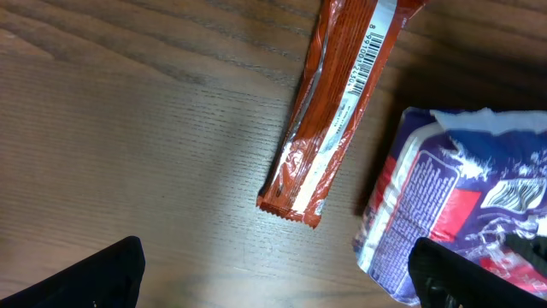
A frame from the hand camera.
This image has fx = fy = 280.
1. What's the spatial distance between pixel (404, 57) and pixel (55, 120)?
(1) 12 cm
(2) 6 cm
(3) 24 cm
3
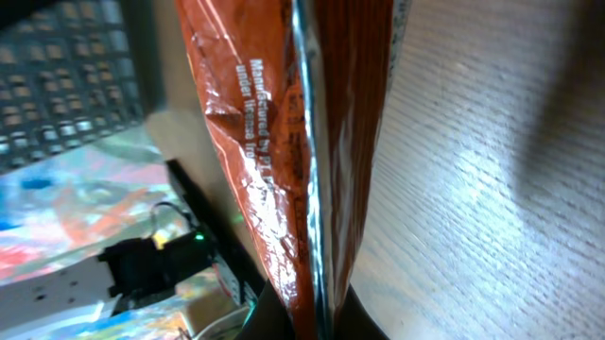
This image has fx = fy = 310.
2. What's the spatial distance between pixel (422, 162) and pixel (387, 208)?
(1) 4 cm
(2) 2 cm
1
